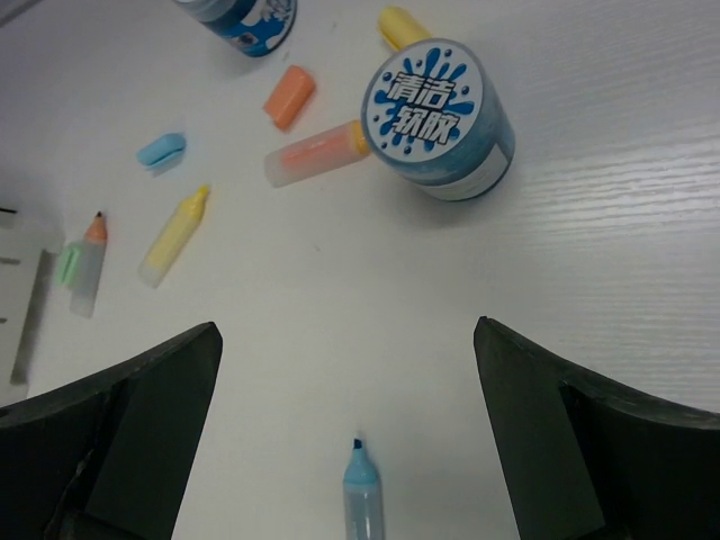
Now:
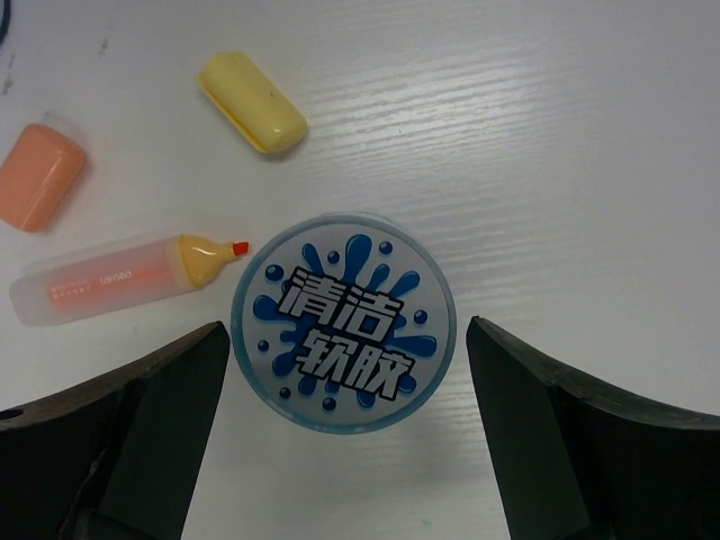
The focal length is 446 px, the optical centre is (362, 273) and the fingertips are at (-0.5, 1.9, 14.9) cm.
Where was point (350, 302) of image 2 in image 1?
[426, 87]
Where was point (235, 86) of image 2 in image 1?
[395, 22]
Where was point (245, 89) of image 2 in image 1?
[401, 22]
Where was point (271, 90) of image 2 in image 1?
[417, 23]
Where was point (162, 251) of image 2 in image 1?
[344, 127]
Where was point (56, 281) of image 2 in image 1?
[287, 150]
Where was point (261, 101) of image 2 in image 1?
[409, 28]
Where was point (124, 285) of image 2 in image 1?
[320, 150]
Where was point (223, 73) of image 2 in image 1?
[388, 16]
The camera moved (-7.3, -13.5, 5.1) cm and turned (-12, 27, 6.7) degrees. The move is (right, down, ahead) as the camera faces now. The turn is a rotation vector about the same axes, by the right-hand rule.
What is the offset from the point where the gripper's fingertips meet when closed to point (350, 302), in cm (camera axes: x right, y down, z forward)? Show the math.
Same point in image 1: (426, 87)
Lens distortion: small
Corrected for the turn = (426, 87) rotated by (12, -27, -6.7) degrees = (170, -47)
Parallax in y = -47 - 302 = -349 px
Pixels from centre = -47 - 273 = -320 px
Depth = (focal length * move down - pixels from centre * move ahead) / parallax = (446 * (-13.5) - (-320) * 5.1) / (-349) = (-6021 - (-1632)) / (-349) = -4389 / (-349) = 12.6 cm
Right of the camera = (x - centre x) * depth / focal length = (350 - 362) * 12.6 / 446 = -0.3 cm
Down from the camera = (y - centre y) * depth / focal length = (302 - 273) * 12.6 / 446 = 0.8 cm
Offset = (right, down, depth) - fingertips = (-0.3, 0.8, 12.6) - (-0.5, 1.9, 14.9) = (0.2, -1.1, -2.3) cm
Between the fingers? no
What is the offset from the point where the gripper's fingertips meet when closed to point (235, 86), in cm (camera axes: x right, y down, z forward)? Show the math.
Same point in image 1: (395, 22)
Lens distortion: small
Corrected for the turn = (395, 22) rotated by (12, -27, -6.7) degrees = (114, -148)
Parallax in y = -148 - 86 = -234 px
Pixels from centre = -148 - 273 = -421 px
Depth = (focal length * move down - pixels from centre * move ahead) / parallax = (446 * (-13.5) - (-421) * 5.1) / (-234) = (-6021 - (-2147.1)) / (-234) = -3873.9 / (-234) = 16.6 cm
Right of the camera = (x - centre x) * depth / focal length = (235 - 362) * 16.6 / 446 = -4.7 cm
Down from the camera = (y - centre y) * depth / focal length = (86 - 273) * 16.6 / 446 = -7.0 cm
Offset = (right, down, depth) - fingertips = (-4.7, -7.0, 16.6) - (-0.5, 1.9, 14.9) = (-4.2, -8.9, 1.7) cm
Between the fingers? no
